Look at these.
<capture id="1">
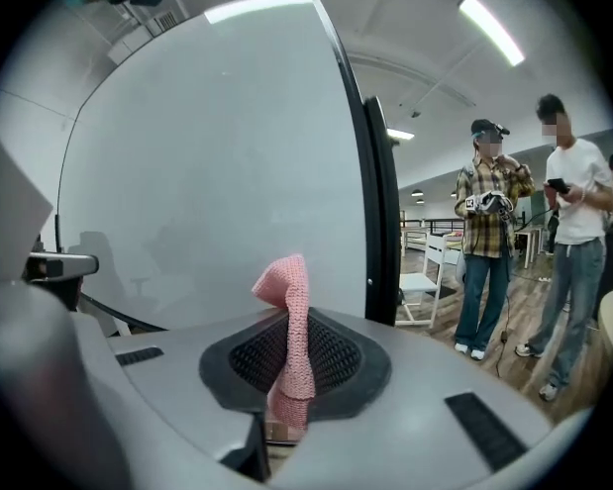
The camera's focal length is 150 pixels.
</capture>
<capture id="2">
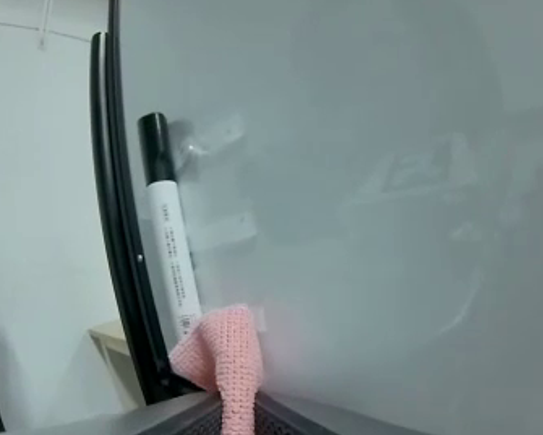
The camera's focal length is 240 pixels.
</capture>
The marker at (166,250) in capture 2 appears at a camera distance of 122 millimetres.
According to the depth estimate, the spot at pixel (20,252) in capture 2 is 597 millimetres from the camera.
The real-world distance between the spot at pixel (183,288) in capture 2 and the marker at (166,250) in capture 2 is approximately 23 millimetres.
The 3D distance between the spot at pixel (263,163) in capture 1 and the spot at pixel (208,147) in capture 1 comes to 88 millimetres.
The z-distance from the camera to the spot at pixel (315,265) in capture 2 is 88 millimetres.
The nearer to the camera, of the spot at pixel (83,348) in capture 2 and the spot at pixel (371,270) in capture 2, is the spot at pixel (371,270) in capture 2.
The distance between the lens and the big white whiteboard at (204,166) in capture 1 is 163 millimetres.
